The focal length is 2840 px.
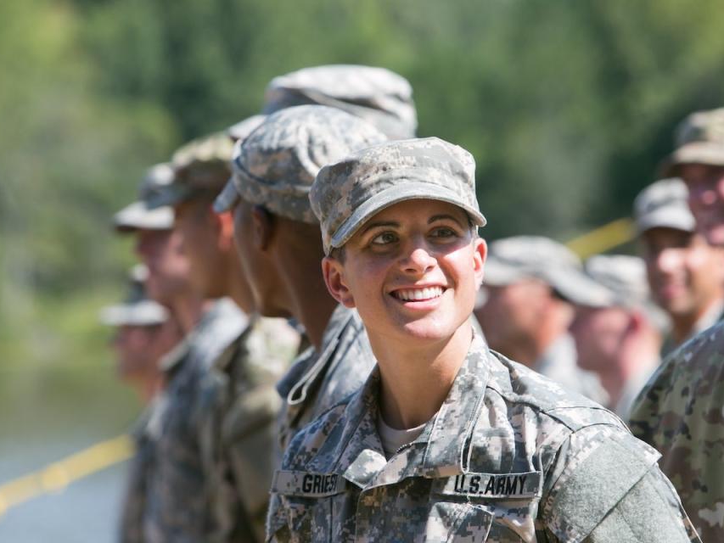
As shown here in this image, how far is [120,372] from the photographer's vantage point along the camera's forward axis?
60.9 feet

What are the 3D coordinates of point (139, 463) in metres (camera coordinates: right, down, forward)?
(-1.02, 0.89, 13.09)

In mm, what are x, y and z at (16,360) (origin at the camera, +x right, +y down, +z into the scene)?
(-8830, 2267, 72575)

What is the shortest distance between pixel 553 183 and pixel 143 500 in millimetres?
64327

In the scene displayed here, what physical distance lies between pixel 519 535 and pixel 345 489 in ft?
2.08

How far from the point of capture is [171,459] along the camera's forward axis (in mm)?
11644

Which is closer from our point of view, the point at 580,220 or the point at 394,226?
the point at 394,226

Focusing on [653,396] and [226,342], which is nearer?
[653,396]

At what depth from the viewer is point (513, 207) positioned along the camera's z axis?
241 feet

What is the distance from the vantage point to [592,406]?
5354mm

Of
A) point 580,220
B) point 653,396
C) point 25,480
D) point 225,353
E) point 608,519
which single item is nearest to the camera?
point 608,519

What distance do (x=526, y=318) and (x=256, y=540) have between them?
4.83m

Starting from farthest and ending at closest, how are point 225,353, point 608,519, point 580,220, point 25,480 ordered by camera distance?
point 580,220, point 25,480, point 225,353, point 608,519

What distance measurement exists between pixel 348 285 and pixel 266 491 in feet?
12.4

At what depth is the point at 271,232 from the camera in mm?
7737

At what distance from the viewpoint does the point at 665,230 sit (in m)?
13.2

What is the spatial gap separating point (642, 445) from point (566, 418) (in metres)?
0.15

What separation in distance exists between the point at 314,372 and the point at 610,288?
894 centimetres

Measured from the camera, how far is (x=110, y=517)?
33.7 meters

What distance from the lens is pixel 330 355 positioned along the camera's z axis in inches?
282

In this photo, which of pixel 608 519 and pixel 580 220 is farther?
pixel 580 220

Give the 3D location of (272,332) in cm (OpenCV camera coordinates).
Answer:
(-33, 23, 1059)

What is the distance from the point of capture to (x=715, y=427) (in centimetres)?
640
